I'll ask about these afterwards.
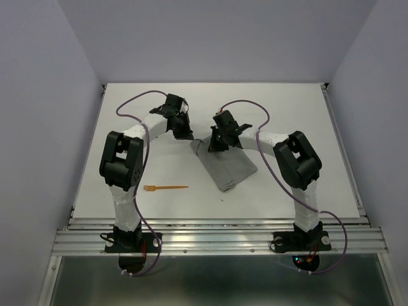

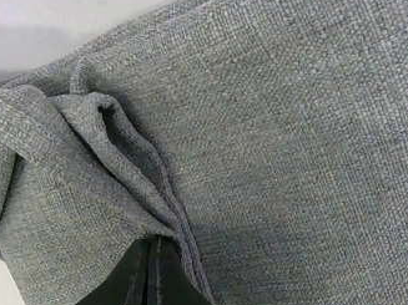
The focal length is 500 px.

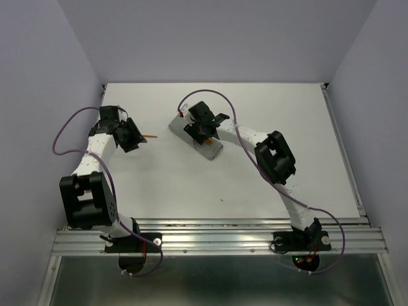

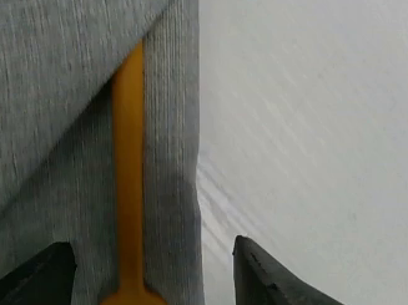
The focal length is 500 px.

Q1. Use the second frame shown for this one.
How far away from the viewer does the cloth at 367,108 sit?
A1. About 0.120 metres

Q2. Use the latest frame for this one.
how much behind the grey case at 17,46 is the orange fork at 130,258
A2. About 0.026 metres

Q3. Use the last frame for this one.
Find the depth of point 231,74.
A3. About 0.168 metres

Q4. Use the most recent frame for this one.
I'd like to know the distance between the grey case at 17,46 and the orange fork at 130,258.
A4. About 0.067 metres

